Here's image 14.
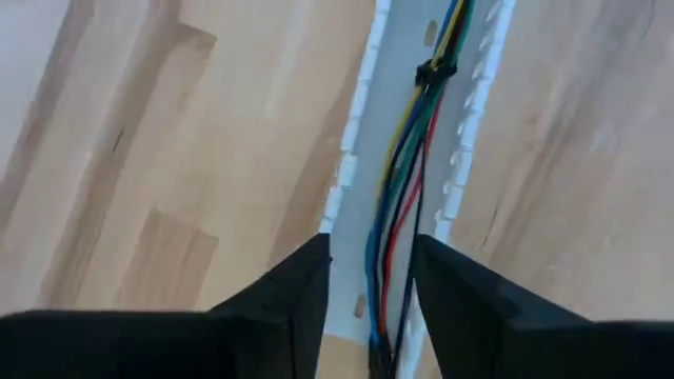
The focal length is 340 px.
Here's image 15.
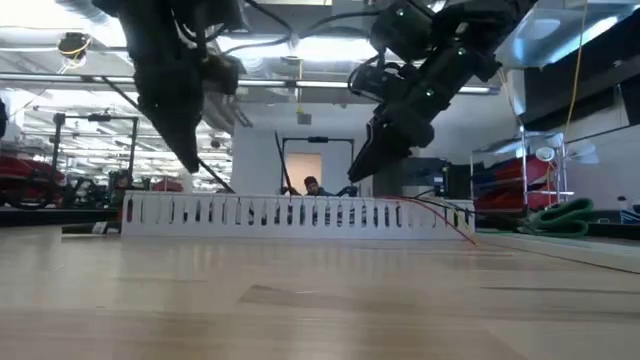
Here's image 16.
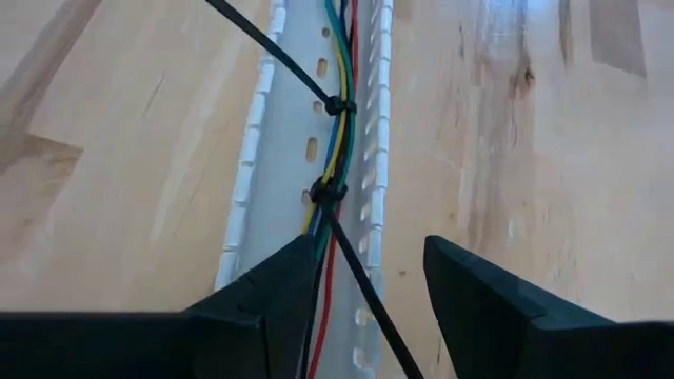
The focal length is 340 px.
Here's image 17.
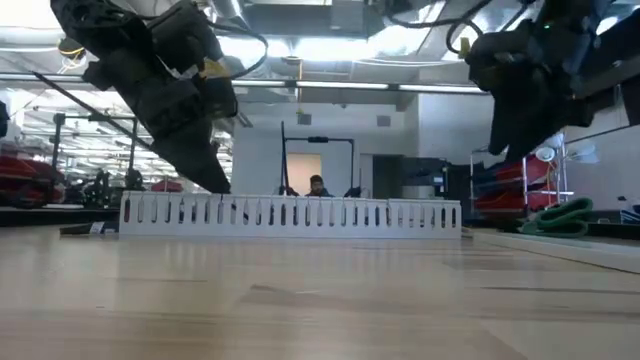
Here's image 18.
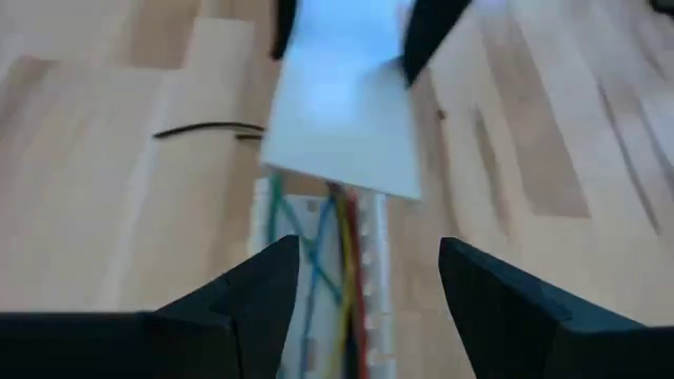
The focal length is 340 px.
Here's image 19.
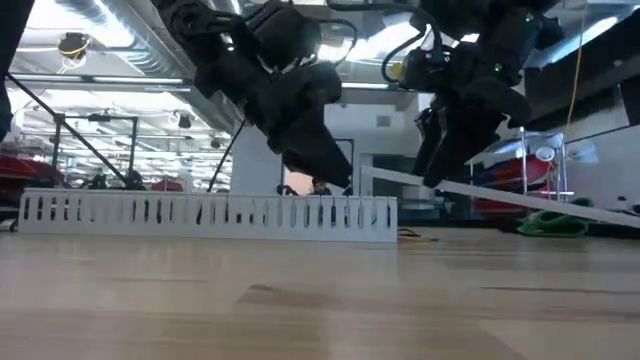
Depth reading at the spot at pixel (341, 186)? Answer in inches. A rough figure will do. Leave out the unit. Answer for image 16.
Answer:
7
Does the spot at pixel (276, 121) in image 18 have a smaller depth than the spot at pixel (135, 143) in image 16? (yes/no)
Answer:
yes
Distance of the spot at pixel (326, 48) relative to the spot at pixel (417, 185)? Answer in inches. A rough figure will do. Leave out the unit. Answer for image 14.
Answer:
4
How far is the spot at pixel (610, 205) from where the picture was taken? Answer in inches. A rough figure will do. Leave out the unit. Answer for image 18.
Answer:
9
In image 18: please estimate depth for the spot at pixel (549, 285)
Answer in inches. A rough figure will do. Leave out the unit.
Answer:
3
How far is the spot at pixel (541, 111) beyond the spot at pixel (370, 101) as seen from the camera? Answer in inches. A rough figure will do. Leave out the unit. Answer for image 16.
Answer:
1
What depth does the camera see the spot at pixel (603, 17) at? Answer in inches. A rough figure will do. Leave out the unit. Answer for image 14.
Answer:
7
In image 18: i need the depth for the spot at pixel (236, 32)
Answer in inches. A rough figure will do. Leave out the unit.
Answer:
10
